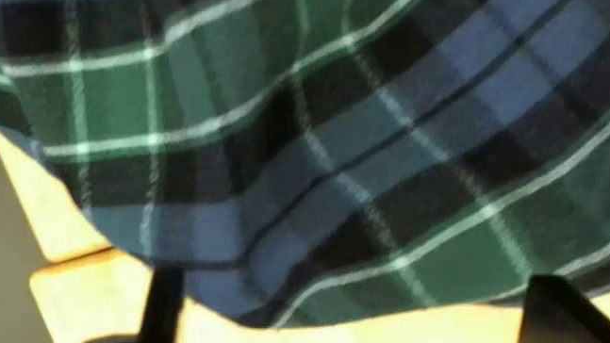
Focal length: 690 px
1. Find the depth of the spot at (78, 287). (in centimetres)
It's 40.9 centimetres away.
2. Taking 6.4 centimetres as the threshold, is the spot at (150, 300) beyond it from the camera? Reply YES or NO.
YES
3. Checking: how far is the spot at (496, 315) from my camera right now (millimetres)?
The spot at (496, 315) sits about 322 millimetres away.
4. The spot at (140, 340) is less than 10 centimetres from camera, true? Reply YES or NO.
NO
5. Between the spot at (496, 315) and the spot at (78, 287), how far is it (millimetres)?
I'd say 242 millimetres.
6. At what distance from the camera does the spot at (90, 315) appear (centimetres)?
The camera is 41.1 centimetres from the spot at (90, 315).
